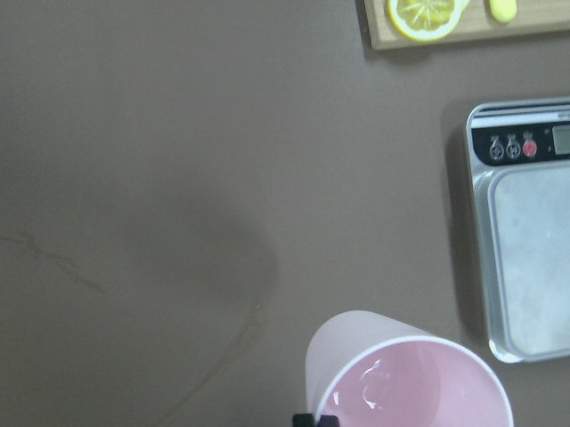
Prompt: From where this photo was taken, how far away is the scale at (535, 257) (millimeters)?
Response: 314 millimeters

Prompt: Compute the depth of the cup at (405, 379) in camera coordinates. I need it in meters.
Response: 0.226 meters

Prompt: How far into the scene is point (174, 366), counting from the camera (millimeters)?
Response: 315 millimeters

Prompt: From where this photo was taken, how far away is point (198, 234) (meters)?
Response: 0.321 meters

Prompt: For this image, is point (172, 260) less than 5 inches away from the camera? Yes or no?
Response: no

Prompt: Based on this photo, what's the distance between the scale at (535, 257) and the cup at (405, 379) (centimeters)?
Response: 16.3 centimeters

